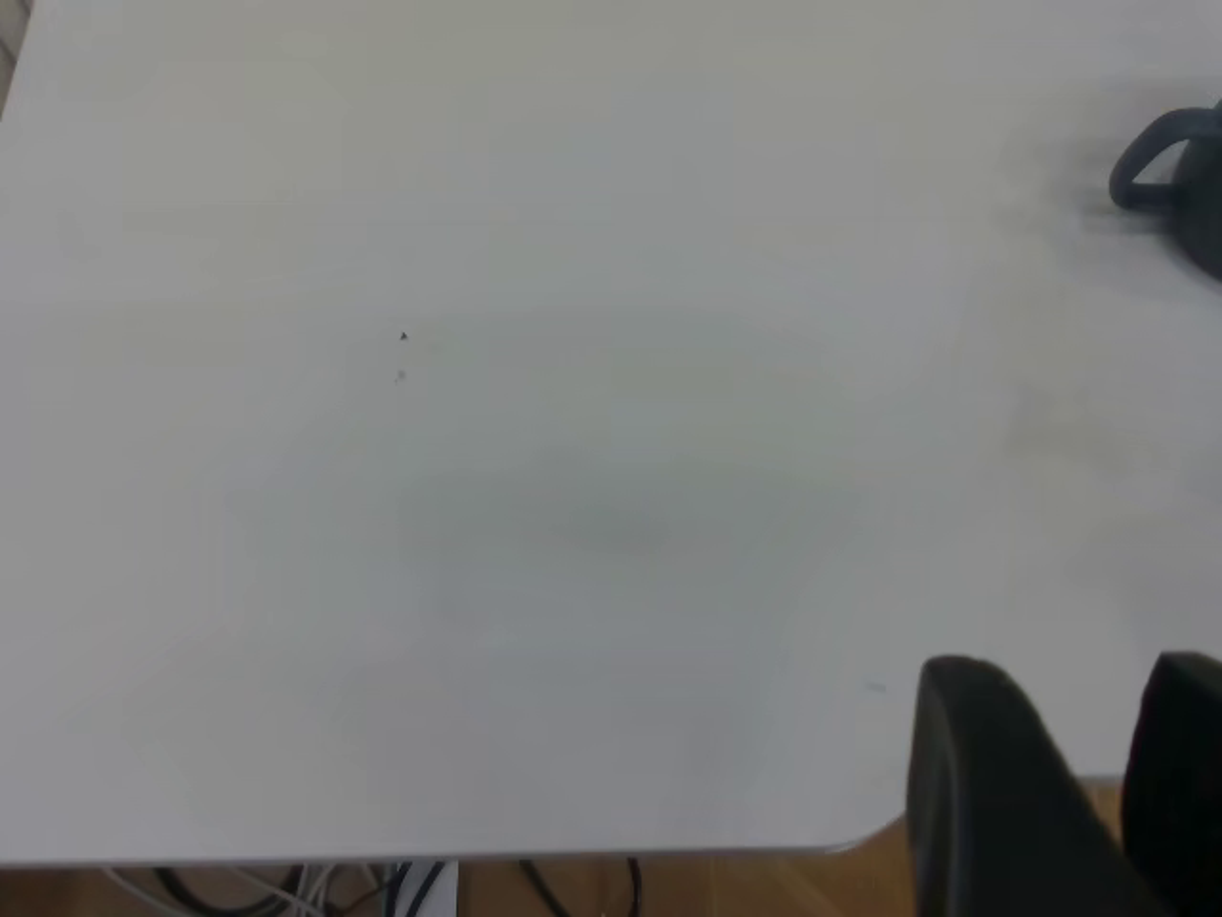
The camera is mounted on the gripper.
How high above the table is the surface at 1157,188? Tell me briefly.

Measured up from the table, the surface at 1157,188 is at 19 millimeters.

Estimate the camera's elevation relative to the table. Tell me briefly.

The camera is 467 millimeters above the table.

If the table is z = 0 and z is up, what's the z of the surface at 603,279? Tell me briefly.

Measured up from the table, the surface at 603,279 is at 0 millimeters.

